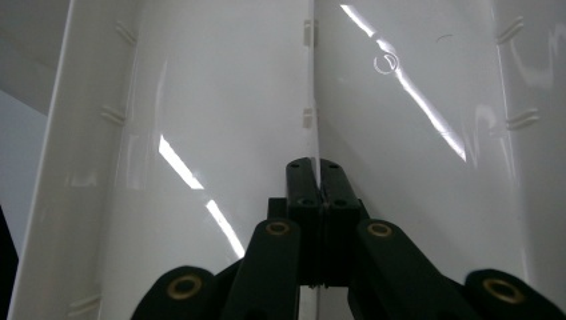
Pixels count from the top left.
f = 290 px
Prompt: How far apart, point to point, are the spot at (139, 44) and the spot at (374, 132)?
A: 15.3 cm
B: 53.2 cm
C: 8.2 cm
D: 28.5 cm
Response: A

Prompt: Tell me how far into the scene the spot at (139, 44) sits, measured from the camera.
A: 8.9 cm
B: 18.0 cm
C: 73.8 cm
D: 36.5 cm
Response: B

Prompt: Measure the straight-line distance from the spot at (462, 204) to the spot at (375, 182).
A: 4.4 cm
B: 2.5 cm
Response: A

